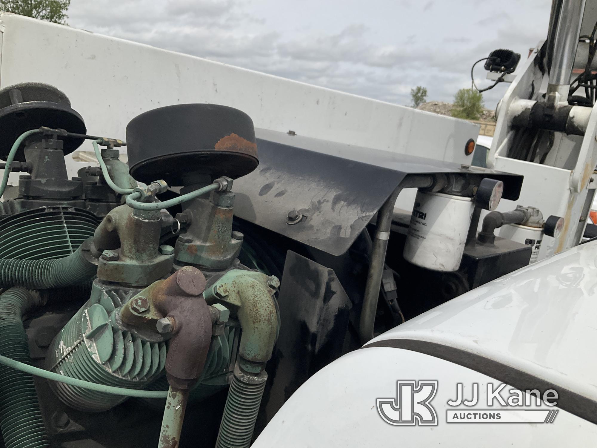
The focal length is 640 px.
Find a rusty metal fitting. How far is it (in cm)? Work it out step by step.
Pixel: (177, 322)
Edge pixels: (167, 277), (191, 385)
Size in the image = √((191 - 167)² + (385 - 277)²) = 111 px
Real size ≈ 15.6 cm
Distance = focal length × real size / size in the image = 640 × 15.6 / 111 = 89.9 cm
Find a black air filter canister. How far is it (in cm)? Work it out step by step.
Pixel: (191, 143)
Edge pixels: (126, 147), (255, 141)
Size in the image = √((255 - 126)² + (147 - 141)²) = 129 px
Real size ≈ 20.9 cm
Distance = focal length × real size / size in the image = 640 × 20.9 / 129 = 103.7 cm
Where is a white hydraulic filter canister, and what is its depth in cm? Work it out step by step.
Pixel: (438, 230)
Edge pixels: (427, 268), (449, 194)
Size in the image = √((449 - 427)² + (268 - 194)²) = 77 px
Real size ≈ 14.6 cm
Distance = focal length × real size / size in the image = 640 × 14.6 / 77 = 121.4 cm
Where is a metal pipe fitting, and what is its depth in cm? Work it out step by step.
Pixel: (249, 313)
Edge pixels: (235, 269), (262, 368)
Size in the image = √((262 - 235)² + (368 - 269)²) = 103 px
Real size ≈ 15.5 cm
Distance = focal length × real size / size in the image = 640 × 15.5 / 103 = 96.3 cm
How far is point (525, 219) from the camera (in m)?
1.610
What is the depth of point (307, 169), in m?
1.253
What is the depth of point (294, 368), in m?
1.101
